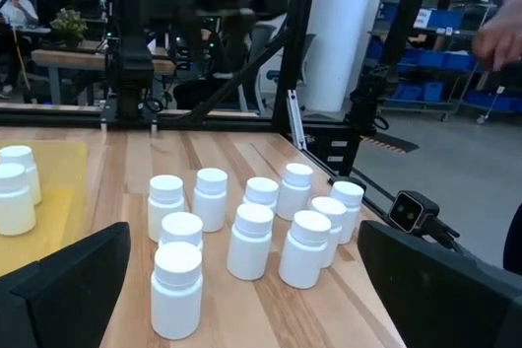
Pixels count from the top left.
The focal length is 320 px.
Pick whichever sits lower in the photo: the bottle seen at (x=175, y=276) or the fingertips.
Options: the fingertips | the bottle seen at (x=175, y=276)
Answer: the bottle seen at (x=175, y=276)
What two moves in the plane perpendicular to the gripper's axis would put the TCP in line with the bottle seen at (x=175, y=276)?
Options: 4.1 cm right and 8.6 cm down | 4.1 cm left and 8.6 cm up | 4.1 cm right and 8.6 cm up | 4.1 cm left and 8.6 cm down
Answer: 4.1 cm left and 8.6 cm down
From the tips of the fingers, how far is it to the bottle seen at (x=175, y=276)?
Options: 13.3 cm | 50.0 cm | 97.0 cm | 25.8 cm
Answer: 13.3 cm
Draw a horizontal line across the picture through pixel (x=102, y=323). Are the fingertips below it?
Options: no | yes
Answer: no
